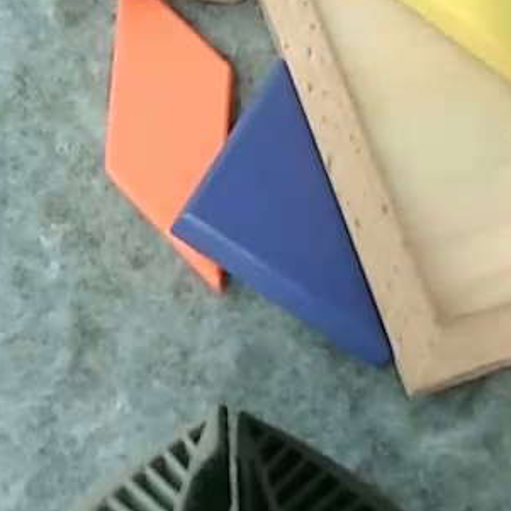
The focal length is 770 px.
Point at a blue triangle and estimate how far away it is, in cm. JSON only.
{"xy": [275, 214], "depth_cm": 13.5}
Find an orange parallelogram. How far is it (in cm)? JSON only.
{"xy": [167, 106], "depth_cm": 14.9}
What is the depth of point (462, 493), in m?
0.134
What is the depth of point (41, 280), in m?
0.144
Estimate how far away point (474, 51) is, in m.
0.141
